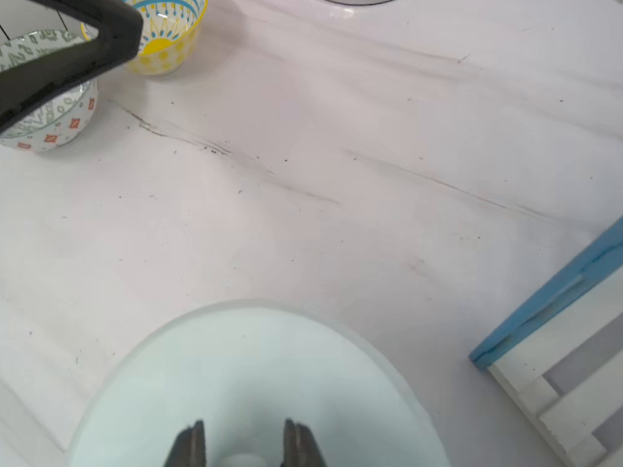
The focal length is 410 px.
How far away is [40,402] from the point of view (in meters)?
0.263

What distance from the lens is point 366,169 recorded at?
35.7 centimetres

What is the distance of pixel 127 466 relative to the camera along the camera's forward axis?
101 millimetres

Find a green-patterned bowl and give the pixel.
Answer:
[66, 114]

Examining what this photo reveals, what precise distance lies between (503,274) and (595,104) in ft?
0.601

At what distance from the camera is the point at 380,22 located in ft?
1.439

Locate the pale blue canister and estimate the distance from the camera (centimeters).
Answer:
(246, 370), 11.4 centimeters

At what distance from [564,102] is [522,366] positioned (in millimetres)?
227

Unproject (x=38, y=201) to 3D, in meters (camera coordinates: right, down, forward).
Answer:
(-0.241, -0.026, 0.329)

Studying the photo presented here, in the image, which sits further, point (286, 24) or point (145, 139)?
point (286, 24)

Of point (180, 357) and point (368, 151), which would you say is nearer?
point (180, 357)

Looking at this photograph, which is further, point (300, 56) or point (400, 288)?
point (300, 56)

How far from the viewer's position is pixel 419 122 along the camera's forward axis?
381 millimetres

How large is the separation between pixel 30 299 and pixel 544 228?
393 millimetres

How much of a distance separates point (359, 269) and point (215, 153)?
0.156 metres

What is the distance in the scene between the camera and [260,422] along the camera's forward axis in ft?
0.355

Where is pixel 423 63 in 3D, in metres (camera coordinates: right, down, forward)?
(0.103, -0.153, 0.413)

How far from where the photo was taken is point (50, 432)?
256 millimetres

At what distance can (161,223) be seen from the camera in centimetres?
32.6
